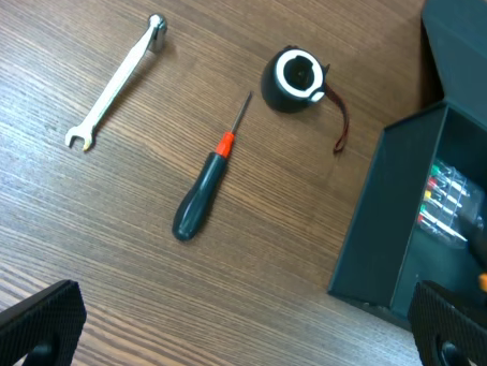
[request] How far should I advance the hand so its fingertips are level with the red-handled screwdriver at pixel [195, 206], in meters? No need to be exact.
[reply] 0.17 m
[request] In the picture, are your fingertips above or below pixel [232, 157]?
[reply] below
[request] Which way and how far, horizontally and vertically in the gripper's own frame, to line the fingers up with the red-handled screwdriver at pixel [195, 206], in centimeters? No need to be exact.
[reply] left: 4 cm, down: 7 cm
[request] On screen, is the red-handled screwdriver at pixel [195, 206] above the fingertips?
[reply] yes
